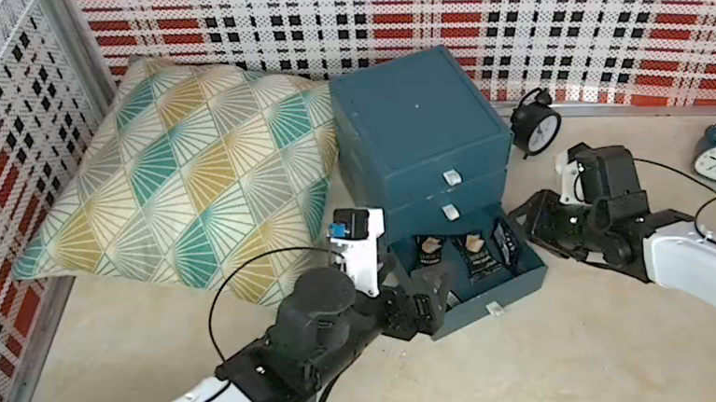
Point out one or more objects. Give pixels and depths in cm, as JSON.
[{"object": "patterned green yellow pillow", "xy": [210, 178], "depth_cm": 94.3}, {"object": "black alarm clock", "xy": [536, 124], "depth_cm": 112.4}]
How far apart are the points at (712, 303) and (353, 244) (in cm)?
34.5
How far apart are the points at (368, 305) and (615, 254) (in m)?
0.267
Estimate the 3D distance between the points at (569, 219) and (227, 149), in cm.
47.9
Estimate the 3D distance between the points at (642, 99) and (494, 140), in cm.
50.1
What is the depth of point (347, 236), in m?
0.700
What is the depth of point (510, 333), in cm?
95.7
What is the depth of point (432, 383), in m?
0.921
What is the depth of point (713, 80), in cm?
123.6
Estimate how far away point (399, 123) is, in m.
0.915
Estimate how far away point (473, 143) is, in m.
0.890
